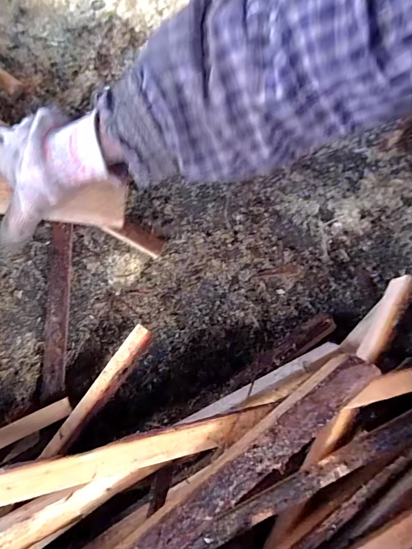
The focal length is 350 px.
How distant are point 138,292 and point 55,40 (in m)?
0.347

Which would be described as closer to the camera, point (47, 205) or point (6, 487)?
point (6, 487)

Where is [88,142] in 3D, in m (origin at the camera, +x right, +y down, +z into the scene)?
(-0.105, -0.109, 0.307)

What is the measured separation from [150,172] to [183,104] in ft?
0.179

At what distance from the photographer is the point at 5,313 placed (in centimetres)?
34.9

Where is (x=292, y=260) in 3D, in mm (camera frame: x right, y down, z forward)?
(87, -8, 419)

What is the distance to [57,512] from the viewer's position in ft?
0.743

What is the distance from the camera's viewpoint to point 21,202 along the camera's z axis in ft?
1.019

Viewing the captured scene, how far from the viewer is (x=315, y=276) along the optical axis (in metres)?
0.419

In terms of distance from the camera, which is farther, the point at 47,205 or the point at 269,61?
the point at 47,205

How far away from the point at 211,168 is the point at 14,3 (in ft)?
1.296

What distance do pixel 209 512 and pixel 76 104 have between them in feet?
1.488

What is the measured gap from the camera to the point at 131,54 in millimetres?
483

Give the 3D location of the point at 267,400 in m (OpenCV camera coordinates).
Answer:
(0.052, 0.118, 0.317)

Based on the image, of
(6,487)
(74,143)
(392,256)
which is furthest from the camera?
(392,256)

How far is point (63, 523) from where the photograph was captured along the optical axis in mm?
229

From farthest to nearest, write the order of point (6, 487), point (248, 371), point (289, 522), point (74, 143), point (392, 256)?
1. point (392, 256)
2. point (248, 371)
3. point (74, 143)
4. point (289, 522)
5. point (6, 487)

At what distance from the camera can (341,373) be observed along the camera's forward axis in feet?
0.869

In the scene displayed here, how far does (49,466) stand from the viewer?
227 millimetres

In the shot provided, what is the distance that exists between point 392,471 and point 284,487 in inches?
3.56

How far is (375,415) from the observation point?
329 mm

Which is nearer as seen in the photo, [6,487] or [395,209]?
[6,487]

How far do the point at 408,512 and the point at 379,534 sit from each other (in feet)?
0.097
